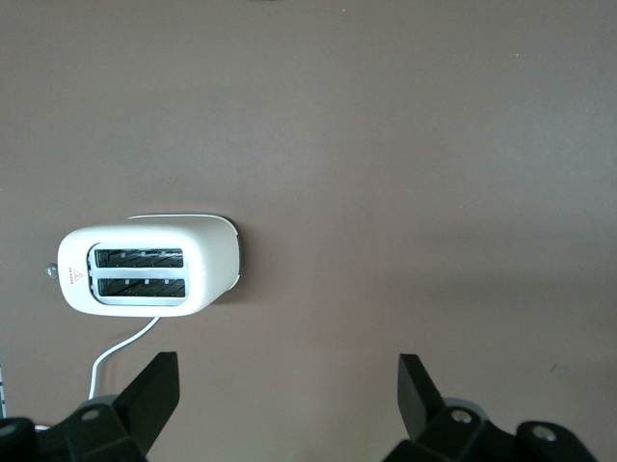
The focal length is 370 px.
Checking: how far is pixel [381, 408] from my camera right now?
66.8 centimetres

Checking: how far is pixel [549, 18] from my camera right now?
55.8 centimetres

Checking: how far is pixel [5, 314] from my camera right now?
72.2 centimetres

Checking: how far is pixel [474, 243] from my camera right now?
61.3 centimetres

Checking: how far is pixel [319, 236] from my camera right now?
63.8 centimetres

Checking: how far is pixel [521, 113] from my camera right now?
57.9 centimetres

